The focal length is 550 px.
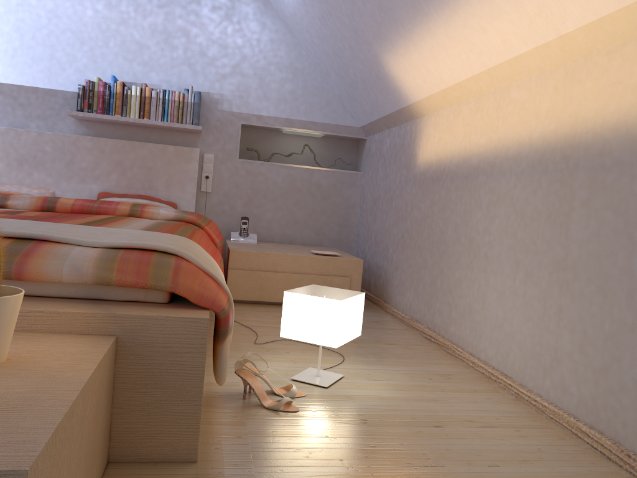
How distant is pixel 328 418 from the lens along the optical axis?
1705 mm

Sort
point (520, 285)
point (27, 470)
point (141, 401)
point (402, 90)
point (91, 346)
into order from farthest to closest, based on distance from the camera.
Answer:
point (402, 90) > point (520, 285) > point (141, 401) > point (91, 346) > point (27, 470)

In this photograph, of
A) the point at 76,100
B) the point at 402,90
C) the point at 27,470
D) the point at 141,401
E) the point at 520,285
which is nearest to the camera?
the point at 27,470

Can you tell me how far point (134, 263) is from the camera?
1.40m

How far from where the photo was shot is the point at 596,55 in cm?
182

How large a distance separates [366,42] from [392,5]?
0.54 metres

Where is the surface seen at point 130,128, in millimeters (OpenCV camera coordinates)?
(-1400, -824, 4117)

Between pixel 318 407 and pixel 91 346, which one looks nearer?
pixel 91 346

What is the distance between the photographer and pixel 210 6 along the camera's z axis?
4159mm

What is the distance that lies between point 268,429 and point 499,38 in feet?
5.61

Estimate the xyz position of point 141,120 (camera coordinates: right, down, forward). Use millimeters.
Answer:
(-1255, -841, 3913)

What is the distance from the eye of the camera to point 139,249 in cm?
151

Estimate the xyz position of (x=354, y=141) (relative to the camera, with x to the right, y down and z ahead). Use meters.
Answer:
(0.31, -0.84, 4.76)

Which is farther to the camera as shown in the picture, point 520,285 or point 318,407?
point 520,285

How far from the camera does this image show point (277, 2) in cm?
409

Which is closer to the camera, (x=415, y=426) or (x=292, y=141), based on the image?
(x=415, y=426)

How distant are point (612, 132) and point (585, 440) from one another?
3.13 ft

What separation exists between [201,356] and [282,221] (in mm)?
3091

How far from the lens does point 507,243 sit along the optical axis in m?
2.26

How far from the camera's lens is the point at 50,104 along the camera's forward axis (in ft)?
13.1

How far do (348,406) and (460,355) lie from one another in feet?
2.98

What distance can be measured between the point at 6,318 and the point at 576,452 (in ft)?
5.05

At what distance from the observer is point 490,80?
245 cm
